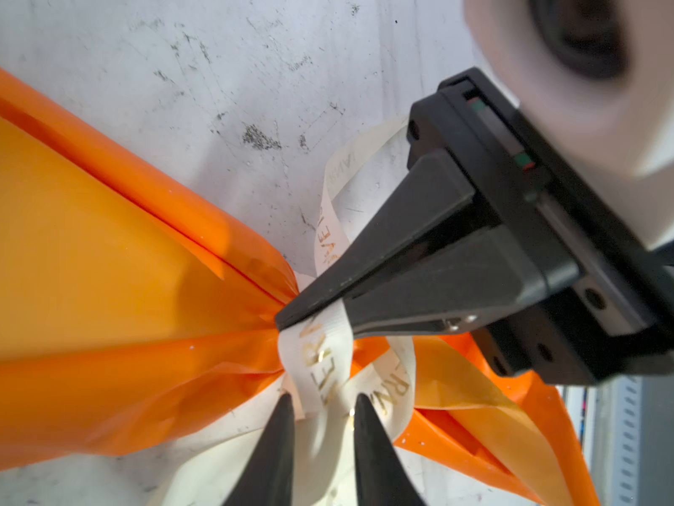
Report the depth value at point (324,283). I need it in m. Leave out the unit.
0.099
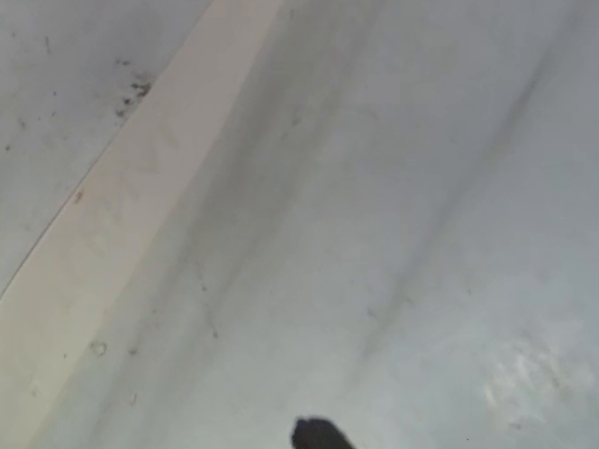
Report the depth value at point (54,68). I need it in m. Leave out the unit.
0.131
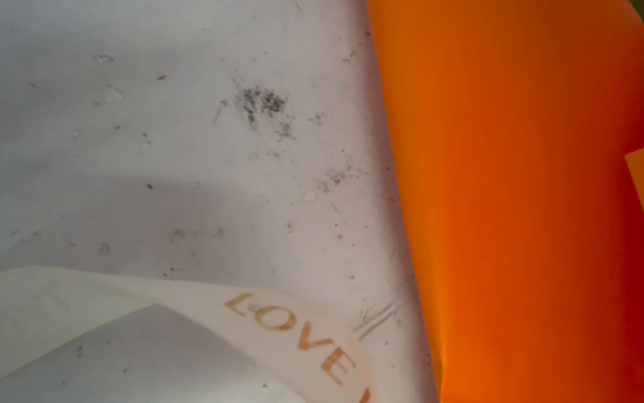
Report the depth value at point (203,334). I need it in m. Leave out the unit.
0.140
